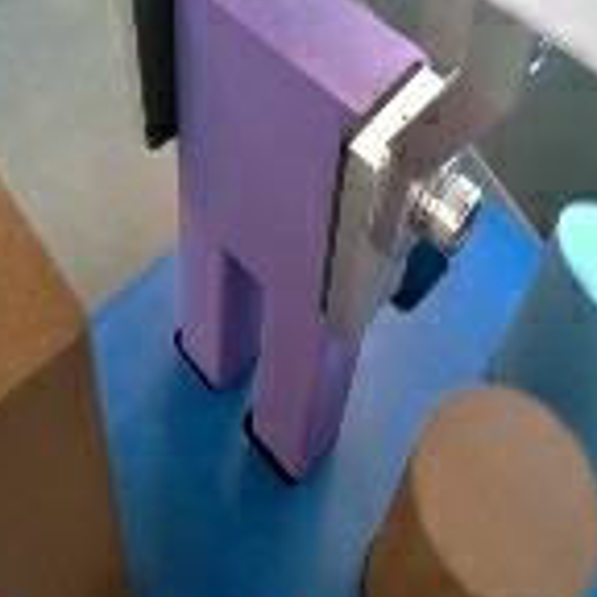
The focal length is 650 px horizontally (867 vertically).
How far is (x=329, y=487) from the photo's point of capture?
190 millimetres

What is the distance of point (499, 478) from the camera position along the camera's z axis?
5.57 inches

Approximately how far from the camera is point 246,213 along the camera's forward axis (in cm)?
14.5

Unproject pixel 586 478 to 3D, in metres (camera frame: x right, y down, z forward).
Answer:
(0.061, 0.029, 0.144)

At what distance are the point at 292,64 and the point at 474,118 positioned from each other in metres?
0.033

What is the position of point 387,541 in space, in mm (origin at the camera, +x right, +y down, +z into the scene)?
(21, 44, 157)

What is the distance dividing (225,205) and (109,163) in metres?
0.182

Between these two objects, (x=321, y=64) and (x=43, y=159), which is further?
(x=43, y=159)

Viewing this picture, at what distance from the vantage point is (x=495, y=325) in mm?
228

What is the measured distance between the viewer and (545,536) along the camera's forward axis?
0.137m

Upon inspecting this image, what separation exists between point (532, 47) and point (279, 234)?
0.061 metres

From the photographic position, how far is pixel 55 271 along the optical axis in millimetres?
90

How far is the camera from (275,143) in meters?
0.127

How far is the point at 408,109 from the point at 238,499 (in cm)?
10.4

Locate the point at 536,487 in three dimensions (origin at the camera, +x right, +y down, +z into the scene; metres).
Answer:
(0.050, 0.030, 0.142)

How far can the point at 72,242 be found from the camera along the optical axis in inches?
11.25

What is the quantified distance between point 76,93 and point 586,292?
0.261m

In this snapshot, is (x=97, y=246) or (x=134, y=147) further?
(x=134, y=147)

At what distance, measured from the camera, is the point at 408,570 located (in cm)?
14.5

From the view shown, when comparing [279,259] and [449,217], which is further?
[279,259]

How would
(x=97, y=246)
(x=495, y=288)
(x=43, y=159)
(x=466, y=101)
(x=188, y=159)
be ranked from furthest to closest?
(x=43, y=159), (x=97, y=246), (x=495, y=288), (x=188, y=159), (x=466, y=101)

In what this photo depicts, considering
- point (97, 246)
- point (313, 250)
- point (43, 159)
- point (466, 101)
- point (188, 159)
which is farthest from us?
point (43, 159)

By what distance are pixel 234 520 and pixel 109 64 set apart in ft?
0.769
